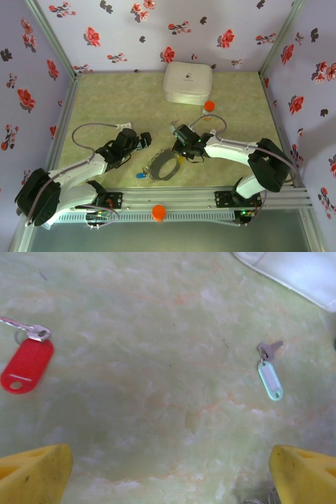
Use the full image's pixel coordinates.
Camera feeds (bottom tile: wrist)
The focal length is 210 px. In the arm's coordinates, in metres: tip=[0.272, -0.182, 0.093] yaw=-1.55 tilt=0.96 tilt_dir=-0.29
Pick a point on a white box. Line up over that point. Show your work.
White box: pixel (299, 270)
Where the gripper would land: (129, 449)
Error right in the picture ≈ 0.213 m
Error up in the picture ≈ 0.249 m
Picture right, in the arm's axes = (cos(yaw), sin(yaw)) = (cos(-1.55), sin(-1.55)) = (0.021, -1.000)
Picture up, in the arm's axes = (-sin(yaw), cos(yaw)) = (1.000, 0.021)
Move = error right × picture right + error up × picture up = 0.213 × (0.021, -1.000) + 0.249 × (1.000, 0.021) = (0.253, -0.208) m
Goal = tip + move = (0.272, -0.182) + (0.253, -0.208) = (0.525, -0.390) m
Distance to move = √(0.253² + (-0.208)²) = 0.328 m
Already lined up (within 0.02 m)? 0.328 ≥ 0.02, so no
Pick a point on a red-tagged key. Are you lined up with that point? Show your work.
Red-tagged key: pixel (26, 365)
Where the gripper would land: (129, 449)
Error right in the picture ≈ -0.082 m
Error up in the picture ≈ 0.053 m
Picture right, in the arm's axes = (cos(yaw), sin(yaw)) = (cos(-1.55), sin(-1.55)) = (0.021, -1.000)
Picture up, in the arm's axes = (-sin(yaw), cos(yaw)) = (1.000, 0.021)
Move = error right × picture right + error up × picture up = -0.082 × (0.021, -1.000) + 0.053 × (1.000, 0.021) = (0.051, 0.083) m
Goal = tip + move = (0.272, -0.182) + (0.051, 0.083) = (0.323, -0.099) m
Distance to move = √(0.051² + 0.083²) = 0.097 m
Lined up (within 0.02 m)? 0.097 ≥ 0.02, so no
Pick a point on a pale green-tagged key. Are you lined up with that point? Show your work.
Pale green-tagged key: pixel (270, 378)
Where the gripper would land: (129, 449)
Error right in the picture ≈ 0.158 m
Error up in the picture ≈ 0.085 m
Picture right, in the arm's axes = (cos(yaw), sin(yaw)) = (cos(-1.55), sin(-1.55)) = (0.021, -1.000)
Picture up, in the arm's axes = (-sin(yaw), cos(yaw)) = (1.000, 0.021)
Move = error right × picture right + error up × picture up = 0.158 × (0.021, -1.000) + 0.085 × (1.000, 0.021) = (0.088, -0.156) m
Goal = tip + move = (0.272, -0.182) + (0.088, -0.156) = (0.360, -0.338) m
Distance to move = √(0.088² + (-0.156)²) = 0.179 m
Lined up (within 0.02 m)? 0.179 ≥ 0.02, so no
